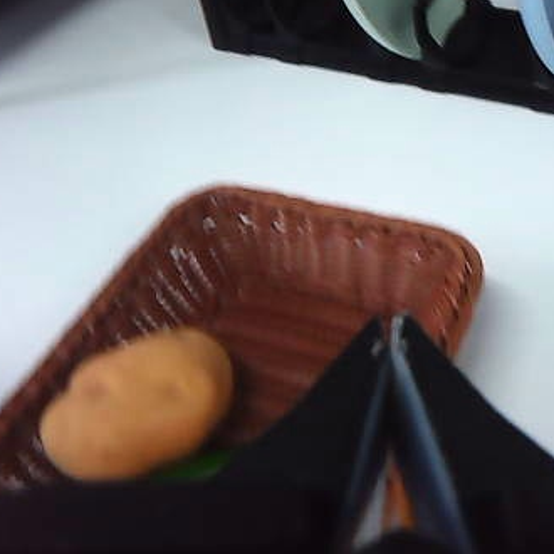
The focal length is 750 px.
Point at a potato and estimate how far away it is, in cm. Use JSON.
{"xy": [140, 402], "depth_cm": 34.7}
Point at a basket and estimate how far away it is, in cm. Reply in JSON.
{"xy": [296, 279], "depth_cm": 46.6}
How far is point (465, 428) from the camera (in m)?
0.090
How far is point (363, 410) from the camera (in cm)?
9.5
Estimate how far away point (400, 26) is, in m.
0.625
